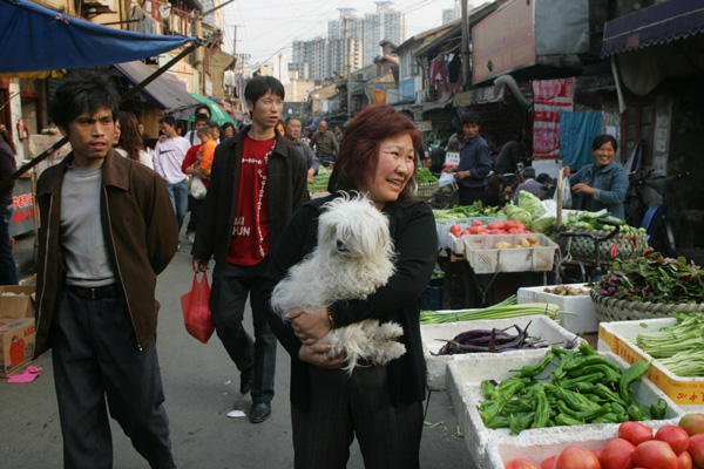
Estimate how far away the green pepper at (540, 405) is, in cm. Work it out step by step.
Endpoints: (541, 387), (536, 428)
Real size ≈ 17.4 cm
Size in pixels = √((541 - 536)² + (428 - 387)²) = 41 px
Focal length ≈ 560 px
Distance = focal length · real size / size in pixels = 560 · 17.4 / 41 = 237.7 cm
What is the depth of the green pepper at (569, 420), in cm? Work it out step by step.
Endpoints: (554, 421), (583, 422)
Real size ≈ 11.8 cm
Size in pixels = √((583 - 554)² + (422 - 421)²) = 29 px
Distance = focal length · real size / size in pixels = 560 · 11.8 / 29 = 227.9 cm
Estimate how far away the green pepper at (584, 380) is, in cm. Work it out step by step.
Endpoints: (559, 385), (604, 378)
Real size ≈ 20.6 cm
Size in pixels = √((604 - 559)² + (385 - 378)²) = 46 px
Distance = focal length · real size / size in pixels = 560 · 20.6 / 46 = 250.8 cm
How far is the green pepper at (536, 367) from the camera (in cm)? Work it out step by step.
Endpoints: (513, 372), (552, 351)
Real size ≈ 21.8 cm
Size in pixels = √((552 - 513)² + (372 - 351)²) = 44 px
Distance = focal length · real size / size in pixels = 560 · 21.8 / 44 = 277.5 cm
